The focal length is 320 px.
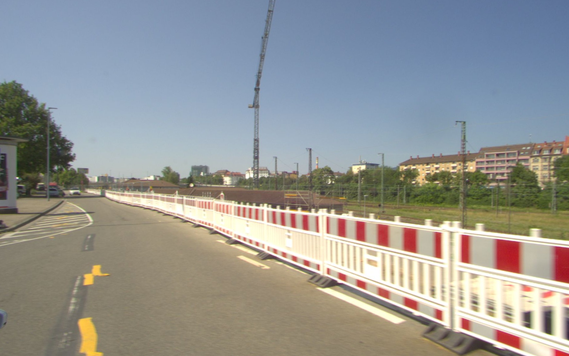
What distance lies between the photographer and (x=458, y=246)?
111ft

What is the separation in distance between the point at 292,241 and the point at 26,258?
6.10 meters

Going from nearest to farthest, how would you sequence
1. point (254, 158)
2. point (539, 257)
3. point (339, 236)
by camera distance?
point (339, 236), point (539, 257), point (254, 158)

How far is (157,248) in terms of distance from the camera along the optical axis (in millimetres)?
8052

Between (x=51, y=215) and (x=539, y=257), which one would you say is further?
(x=539, y=257)

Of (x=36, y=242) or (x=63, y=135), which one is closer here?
(x=36, y=242)

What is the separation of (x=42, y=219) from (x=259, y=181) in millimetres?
60813

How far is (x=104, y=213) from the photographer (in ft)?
63.5

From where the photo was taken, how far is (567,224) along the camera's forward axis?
210ft

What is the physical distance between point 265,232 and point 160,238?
425 cm

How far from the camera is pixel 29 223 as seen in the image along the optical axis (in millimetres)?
14738

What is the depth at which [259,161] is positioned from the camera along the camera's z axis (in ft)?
253

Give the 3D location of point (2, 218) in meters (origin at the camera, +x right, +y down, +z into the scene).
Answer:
(-13.50, 1.87, 15.56)

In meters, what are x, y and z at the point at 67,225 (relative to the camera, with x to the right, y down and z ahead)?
(-9.00, 1.90, 13.44)

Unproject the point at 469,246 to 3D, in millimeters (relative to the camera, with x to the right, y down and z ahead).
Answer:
(18925, 6772, 32290)

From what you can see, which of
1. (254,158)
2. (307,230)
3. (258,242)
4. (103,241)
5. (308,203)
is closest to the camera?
(307,230)

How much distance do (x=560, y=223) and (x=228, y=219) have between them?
3288 inches

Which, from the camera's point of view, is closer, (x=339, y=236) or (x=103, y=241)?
(x=339, y=236)

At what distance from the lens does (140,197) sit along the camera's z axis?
25.9 metres

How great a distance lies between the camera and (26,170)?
5797cm

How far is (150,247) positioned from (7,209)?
16.6 metres

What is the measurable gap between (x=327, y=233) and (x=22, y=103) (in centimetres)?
6149

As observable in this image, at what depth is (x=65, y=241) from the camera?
9433 mm
